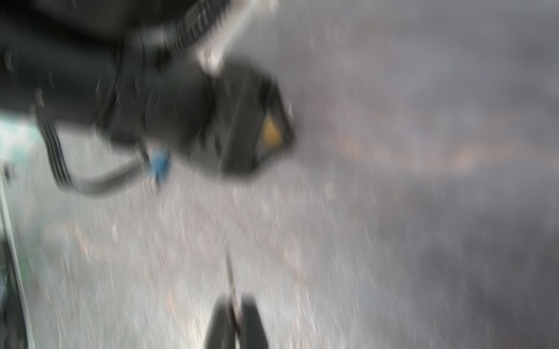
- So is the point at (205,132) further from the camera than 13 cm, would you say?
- yep
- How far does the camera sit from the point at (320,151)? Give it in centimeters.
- roughly 25.0 cm
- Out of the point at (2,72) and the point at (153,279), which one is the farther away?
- the point at (153,279)
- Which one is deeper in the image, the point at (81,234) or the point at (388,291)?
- the point at (81,234)
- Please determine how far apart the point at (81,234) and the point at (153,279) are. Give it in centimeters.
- roughly 15.0 cm
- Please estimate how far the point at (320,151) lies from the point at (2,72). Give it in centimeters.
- roughly 21.5 cm
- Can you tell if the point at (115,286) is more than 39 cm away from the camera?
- nope
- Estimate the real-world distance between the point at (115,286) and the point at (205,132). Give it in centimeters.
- roughly 22.0 cm
